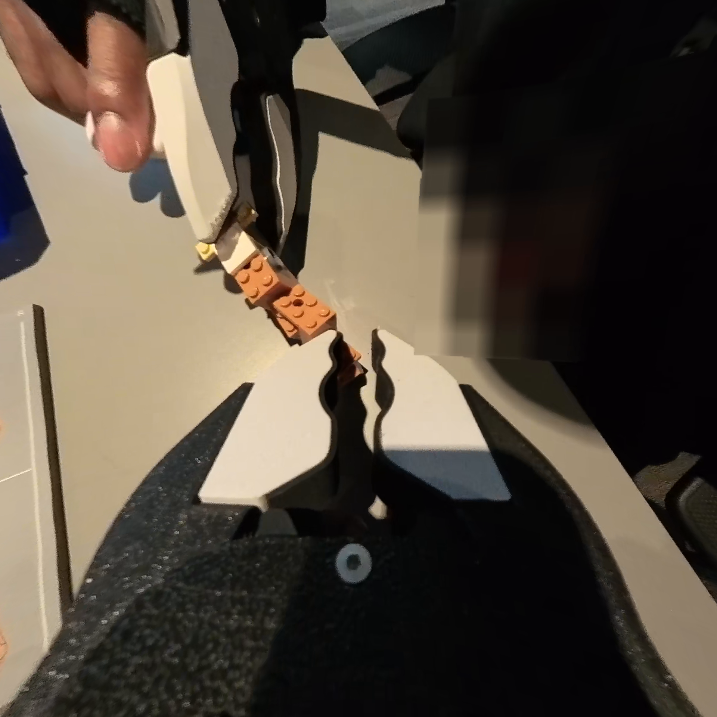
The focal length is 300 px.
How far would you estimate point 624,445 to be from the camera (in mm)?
203

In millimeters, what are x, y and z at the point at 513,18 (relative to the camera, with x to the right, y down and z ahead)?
(84, -184, 162)

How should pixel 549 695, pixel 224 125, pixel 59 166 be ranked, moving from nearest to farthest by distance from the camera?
pixel 549 695, pixel 224 125, pixel 59 166

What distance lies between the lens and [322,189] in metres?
0.201

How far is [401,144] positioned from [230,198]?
153 millimetres

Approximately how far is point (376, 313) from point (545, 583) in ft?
0.465

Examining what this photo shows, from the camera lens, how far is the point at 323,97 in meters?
0.228

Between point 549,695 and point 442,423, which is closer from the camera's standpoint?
point 549,695

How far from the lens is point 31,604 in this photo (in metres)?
0.128

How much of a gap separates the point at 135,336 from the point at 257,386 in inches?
4.89

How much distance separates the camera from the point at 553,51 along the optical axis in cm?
16.0

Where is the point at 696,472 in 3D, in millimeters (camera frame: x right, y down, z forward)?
(246, 83, 219)

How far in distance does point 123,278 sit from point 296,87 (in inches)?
7.54

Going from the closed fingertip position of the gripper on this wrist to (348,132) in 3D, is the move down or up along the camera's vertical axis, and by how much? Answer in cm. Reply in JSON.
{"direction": "up", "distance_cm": 15.2}

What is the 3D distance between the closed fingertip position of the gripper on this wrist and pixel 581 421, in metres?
0.125

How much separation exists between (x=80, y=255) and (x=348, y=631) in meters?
0.245

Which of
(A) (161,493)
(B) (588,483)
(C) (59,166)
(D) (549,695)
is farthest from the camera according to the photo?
(C) (59,166)

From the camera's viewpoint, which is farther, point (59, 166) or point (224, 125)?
point (59, 166)

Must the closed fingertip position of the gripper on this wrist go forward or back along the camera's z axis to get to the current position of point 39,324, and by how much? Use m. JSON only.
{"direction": "forward", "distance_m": 0.026}

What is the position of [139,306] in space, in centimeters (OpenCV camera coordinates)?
(-12.7, -3.0, 17.5)

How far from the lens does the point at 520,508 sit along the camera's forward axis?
0.201 ft

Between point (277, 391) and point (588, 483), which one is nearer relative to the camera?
point (277, 391)

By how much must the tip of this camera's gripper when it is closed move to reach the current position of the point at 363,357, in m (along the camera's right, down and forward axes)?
(0.004, 0.010, 0.024)

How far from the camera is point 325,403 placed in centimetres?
9.7

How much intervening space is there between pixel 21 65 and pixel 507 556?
0.858 ft

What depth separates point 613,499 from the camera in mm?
144

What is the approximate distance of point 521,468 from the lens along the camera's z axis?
69 millimetres
